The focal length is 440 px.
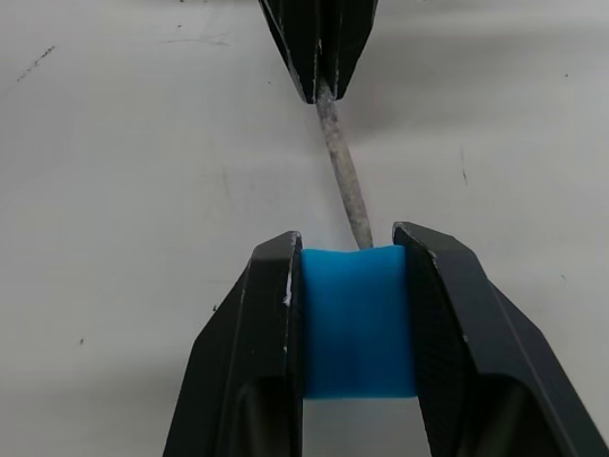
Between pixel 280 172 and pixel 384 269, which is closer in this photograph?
pixel 384 269

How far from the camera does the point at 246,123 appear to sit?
0.416 ft

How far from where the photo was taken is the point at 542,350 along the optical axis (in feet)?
0.206

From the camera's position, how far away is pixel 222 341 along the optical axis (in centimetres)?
6.7

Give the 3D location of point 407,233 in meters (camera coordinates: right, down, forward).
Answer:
(0.021, 0.001, 0.089)

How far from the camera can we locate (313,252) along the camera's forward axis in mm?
90

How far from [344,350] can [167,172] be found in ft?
0.232

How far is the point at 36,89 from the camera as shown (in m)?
0.129

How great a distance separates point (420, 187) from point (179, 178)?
0.219 ft

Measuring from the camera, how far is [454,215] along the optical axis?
0.397 feet

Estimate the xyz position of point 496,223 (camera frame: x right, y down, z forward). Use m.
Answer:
(0.053, -0.001, 0.121)

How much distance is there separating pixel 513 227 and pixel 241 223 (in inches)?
2.93

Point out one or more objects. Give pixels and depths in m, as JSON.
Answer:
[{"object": "light blue block", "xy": [356, 320], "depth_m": 0.083}]

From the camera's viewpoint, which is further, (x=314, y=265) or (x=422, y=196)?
(x=422, y=196)

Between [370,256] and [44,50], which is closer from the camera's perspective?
[370,256]

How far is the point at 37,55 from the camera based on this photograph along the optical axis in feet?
0.437

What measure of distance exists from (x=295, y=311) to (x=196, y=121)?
0.251 ft

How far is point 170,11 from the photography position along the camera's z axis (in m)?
0.141
